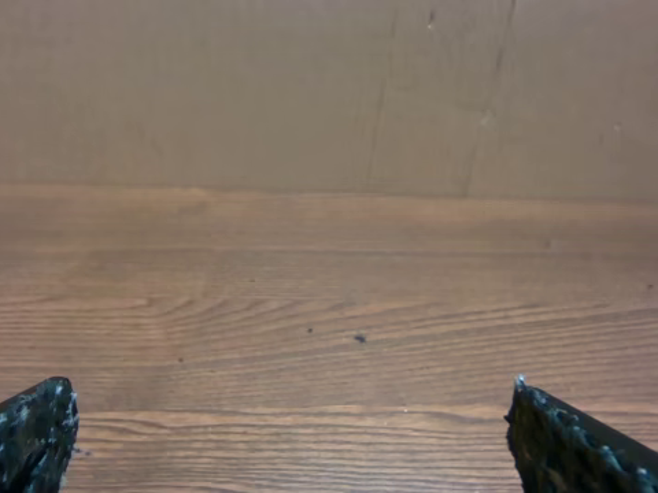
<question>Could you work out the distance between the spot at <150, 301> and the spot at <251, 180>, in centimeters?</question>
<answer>27.7 centimeters</answer>
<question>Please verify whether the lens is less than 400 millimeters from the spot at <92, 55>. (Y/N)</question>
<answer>N</answer>
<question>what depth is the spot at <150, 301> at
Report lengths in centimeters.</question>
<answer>38.2 centimeters</answer>
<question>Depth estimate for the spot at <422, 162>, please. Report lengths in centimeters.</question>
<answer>63.7 centimeters</answer>
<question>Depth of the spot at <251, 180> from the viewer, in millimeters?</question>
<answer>614 millimeters</answer>
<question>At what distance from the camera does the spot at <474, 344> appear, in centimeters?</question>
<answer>38.0 centimeters</answer>
